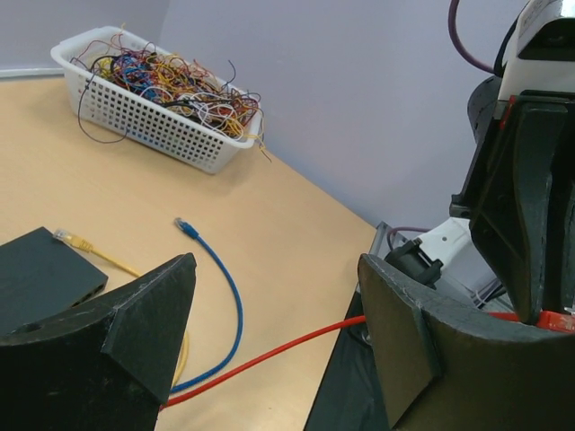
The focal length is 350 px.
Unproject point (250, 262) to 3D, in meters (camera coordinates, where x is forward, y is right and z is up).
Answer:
(0.559, -0.063, -0.067)

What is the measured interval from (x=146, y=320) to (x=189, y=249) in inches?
16.89

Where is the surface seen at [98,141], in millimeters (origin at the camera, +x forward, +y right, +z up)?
(578, -318, 131)

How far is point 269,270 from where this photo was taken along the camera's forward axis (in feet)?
1.87

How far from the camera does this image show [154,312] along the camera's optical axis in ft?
0.34

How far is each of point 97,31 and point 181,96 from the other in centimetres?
19.9

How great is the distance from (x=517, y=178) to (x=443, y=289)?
686mm

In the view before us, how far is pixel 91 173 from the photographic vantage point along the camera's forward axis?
52.0 centimetres

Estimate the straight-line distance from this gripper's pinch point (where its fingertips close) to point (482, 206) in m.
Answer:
0.16

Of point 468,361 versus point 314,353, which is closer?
point 468,361

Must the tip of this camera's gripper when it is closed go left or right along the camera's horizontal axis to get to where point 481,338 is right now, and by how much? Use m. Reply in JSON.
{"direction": "right", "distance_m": 0.037}

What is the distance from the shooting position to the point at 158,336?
10.6cm

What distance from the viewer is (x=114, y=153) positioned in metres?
0.58

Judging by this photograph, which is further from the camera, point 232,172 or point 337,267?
point 232,172

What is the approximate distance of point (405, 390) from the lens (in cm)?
9.0

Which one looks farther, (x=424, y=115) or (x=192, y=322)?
(x=424, y=115)

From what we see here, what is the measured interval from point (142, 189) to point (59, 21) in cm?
38.9

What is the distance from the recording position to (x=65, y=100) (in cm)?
61.0

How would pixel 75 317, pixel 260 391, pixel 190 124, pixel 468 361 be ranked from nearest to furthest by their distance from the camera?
pixel 468 361, pixel 75 317, pixel 260 391, pixel 190 124

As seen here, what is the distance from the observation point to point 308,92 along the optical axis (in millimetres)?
813

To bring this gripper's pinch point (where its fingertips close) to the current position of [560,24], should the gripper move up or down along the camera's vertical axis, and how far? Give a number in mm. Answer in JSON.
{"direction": "up", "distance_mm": 107}

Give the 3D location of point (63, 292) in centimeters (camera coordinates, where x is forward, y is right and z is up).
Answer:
(35.5, -23.1, -7.3)

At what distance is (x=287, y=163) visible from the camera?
2.967 feet

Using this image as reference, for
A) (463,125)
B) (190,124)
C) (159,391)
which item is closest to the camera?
(159,391)

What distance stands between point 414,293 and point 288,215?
61.5 centimetres

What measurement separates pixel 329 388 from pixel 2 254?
0.41 metres

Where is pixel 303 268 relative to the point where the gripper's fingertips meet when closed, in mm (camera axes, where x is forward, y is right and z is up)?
(467, 29, -67)
